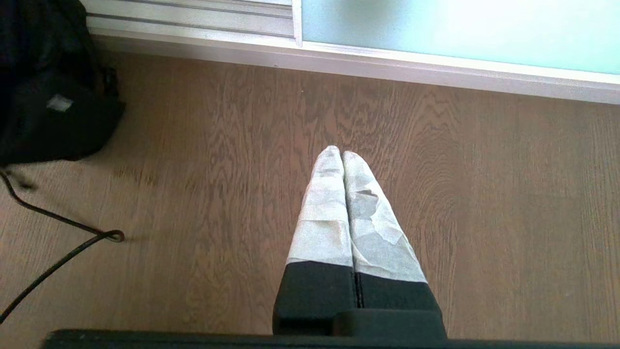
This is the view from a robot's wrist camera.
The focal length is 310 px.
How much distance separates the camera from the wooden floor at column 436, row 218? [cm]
Approx. 66.0 cm
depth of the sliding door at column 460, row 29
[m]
Approx. 0.516 m
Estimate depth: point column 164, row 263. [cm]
Approx. 61.2 cm
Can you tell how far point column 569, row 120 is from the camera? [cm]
Approx. 71.5 cm
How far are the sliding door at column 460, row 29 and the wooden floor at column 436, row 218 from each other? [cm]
Approx. 36.5 cm
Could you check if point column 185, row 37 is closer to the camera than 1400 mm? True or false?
True
